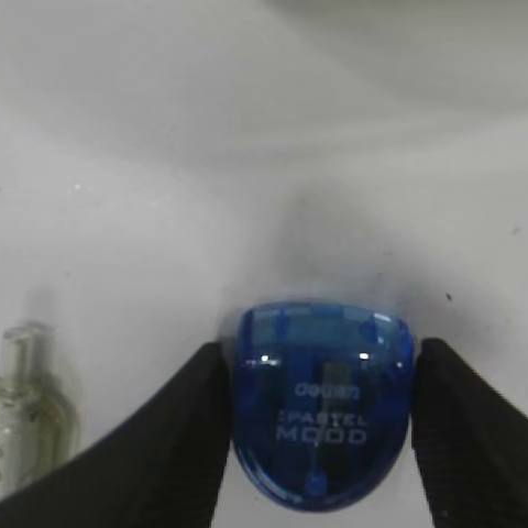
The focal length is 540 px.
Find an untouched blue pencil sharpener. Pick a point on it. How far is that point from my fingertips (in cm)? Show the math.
Where the fingertips would meet: at (319, 356), depth ≈ 12.1 cm
Untouched blue pencil sharpener: at (323, 376), depth ≈ 10.6 cm
Forward = object depth − fingertip depth = 10.6 − 12.1 = -1.5 cm
Right of the fingertips ≈ 0.1 cm
Down from the fingertips ≈ 0.1 cm
Distance = √(forward² + right² + down²) = √((-1.5)² + 0.1² + 0.1²) = 1.5 cm
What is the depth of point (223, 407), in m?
0.108
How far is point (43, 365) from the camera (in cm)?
12.0
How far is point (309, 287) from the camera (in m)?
0.122
